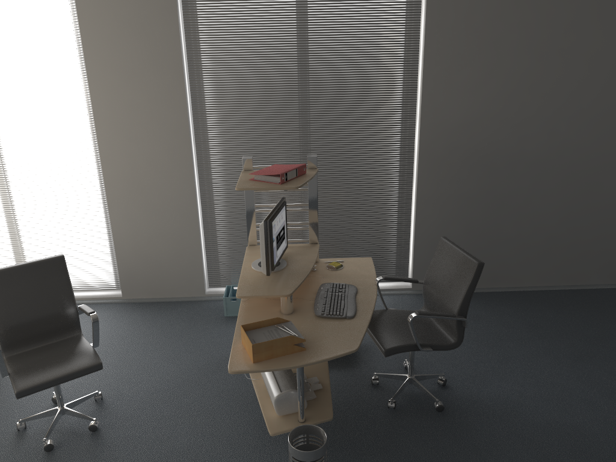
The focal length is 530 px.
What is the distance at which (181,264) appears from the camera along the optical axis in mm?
5039

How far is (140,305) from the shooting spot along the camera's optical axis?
508 cm

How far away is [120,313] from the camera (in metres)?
4.95

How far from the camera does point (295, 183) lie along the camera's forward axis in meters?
3.49

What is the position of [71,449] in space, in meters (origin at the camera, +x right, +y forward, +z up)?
(-1.47, 3.32, -1.36)

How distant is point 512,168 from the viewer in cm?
479

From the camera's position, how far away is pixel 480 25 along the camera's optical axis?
14.3 ft

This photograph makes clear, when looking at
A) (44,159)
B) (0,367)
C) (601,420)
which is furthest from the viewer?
(44,159)

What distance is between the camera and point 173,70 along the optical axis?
4.43 meters

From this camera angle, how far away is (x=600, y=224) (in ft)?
16.4

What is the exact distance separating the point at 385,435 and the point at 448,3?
131 inches

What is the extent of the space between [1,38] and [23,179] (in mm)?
1186

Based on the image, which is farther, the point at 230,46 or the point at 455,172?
the point at 455,172

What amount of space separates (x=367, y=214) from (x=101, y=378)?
8.67 feet

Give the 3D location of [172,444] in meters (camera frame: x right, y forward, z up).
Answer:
(-0.85, 3.34, -1.34)

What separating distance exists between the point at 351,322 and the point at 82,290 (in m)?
3.11

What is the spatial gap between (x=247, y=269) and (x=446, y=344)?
4.60 ft

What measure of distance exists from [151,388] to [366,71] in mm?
3057

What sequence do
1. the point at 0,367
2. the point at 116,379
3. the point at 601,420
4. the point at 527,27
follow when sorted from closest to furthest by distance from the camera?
1. the point at 0,367
2. the point at 601,420
3. the point at 116,379
4. the point at 527,27

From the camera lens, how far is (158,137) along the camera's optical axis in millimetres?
4617

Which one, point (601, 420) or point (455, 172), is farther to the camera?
point (455, 172)

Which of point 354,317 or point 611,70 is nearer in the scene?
point 354,317

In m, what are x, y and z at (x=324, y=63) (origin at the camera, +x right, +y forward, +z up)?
(0.14, 4.50, 1.41)
